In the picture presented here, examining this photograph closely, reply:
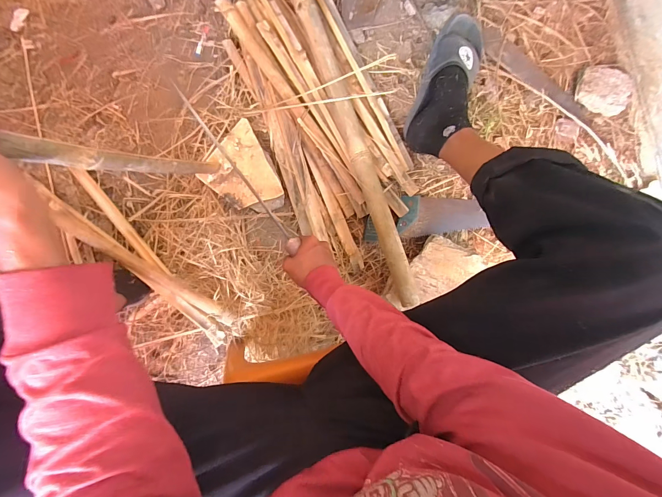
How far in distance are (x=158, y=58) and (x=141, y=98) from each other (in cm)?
8.9

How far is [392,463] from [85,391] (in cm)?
25.1

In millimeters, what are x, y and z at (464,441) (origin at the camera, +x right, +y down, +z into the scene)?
(112, 162, 261)

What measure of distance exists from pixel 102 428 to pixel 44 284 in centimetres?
11.4

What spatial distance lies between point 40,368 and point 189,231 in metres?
0.464

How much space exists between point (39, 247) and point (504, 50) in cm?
85.0

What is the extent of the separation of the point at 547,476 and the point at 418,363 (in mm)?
143

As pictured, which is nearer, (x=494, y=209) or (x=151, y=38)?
(x=494, y=209)

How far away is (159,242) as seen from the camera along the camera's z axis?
2.155 feet

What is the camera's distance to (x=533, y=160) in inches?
16.59

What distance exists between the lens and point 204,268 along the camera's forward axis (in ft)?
2.133

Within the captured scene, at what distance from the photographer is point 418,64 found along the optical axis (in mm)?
667

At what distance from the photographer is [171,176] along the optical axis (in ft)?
2.119

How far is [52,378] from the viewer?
0.220 meters

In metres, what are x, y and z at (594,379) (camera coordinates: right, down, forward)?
(0.637, 0.316, 0.752)

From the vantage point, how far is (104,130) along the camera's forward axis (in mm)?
643

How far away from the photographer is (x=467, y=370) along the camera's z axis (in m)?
0.315

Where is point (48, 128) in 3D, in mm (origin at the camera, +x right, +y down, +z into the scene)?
(-579, -245, 637)

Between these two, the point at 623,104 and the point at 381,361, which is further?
the point at 623,104

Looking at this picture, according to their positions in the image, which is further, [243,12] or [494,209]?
[243,12]

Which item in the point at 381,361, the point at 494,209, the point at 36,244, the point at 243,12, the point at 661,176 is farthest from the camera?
the point at 661,176

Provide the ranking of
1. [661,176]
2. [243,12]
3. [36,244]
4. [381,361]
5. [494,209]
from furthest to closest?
[661,176], [243,12], [494,209], [381,361], [36,244]

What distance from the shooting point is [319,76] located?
61.9cm
